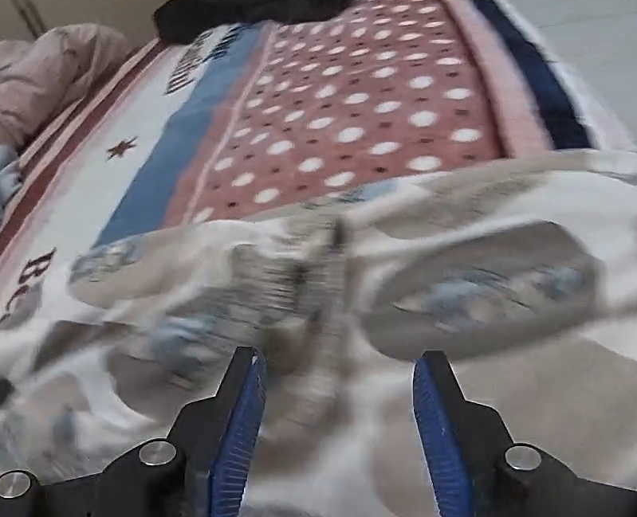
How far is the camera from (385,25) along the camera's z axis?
0.535 m

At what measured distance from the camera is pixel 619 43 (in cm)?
127.2

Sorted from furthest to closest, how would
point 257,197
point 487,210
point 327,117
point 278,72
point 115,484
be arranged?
point 278,72, point 327,117, point 257,197, point 487,210, point 115,484

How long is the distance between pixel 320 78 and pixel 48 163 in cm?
51.2

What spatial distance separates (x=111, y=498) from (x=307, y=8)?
2.283 feet

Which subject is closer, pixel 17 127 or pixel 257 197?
pixel 257 197

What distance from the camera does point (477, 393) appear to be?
17.1 centimetres

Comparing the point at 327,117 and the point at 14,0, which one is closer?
the point at 327,117

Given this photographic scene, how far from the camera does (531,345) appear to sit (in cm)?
18.0

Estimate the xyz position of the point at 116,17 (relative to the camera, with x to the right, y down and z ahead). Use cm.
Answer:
(-86.5, -100.9, 178.0)

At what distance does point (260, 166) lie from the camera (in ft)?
1.302

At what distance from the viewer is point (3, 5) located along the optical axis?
1720 millimetres

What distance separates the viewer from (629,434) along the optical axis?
141 mm

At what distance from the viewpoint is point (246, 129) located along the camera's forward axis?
1.523ft

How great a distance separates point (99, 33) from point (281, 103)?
0.757m

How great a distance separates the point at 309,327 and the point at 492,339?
0.079 meters

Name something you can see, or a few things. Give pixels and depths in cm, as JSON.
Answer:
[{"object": "pants", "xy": [503, 301], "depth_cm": 20.1}]

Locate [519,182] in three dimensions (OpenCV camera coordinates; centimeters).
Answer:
(10.8, -4.0, 24.6)
